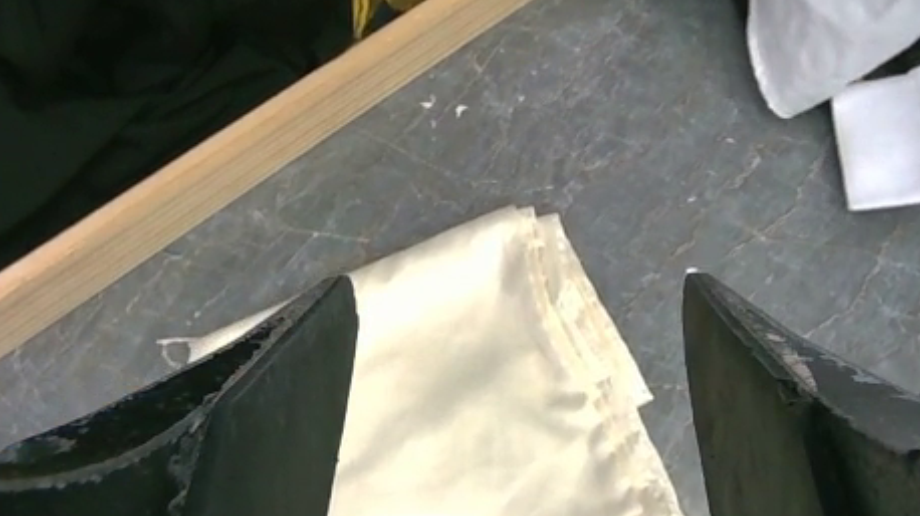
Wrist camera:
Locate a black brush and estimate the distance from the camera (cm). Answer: This image doesn't seem to have a black brush in it.
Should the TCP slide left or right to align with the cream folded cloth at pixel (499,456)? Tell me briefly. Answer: Confirmed: left.
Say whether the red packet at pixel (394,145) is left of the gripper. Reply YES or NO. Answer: I can't tell, because I don't see any red packet.
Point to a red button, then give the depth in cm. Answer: I don't see the red button anywhere in the frame.
